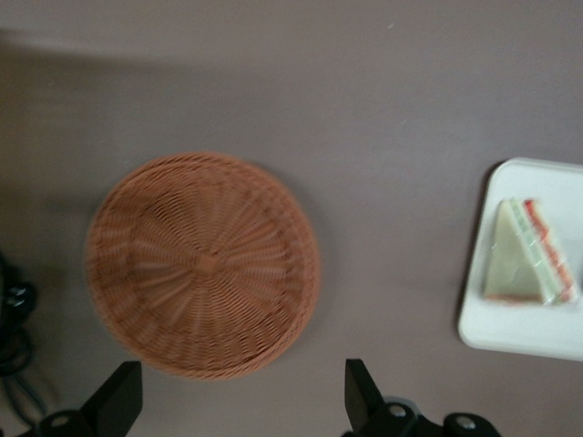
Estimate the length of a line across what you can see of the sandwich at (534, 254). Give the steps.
True span ≈ 13.7 cm
Edge pixels: (530, 301), (540, 202)
Apparent span = √((540 - 530)² + (301 - 202)²) = 100 px
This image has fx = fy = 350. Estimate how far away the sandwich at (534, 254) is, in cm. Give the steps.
Distance = focal length · true span / apparent span = 350 · 13.7 / 100 = 48.0 cm
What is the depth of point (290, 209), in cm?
42.4
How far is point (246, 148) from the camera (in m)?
0.470
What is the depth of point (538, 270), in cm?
44.9
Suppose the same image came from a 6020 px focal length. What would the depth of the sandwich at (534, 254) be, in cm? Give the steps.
Distance = focal length · true span / apparent span = 6020 · 13.7 / 100 = 824.7 cm
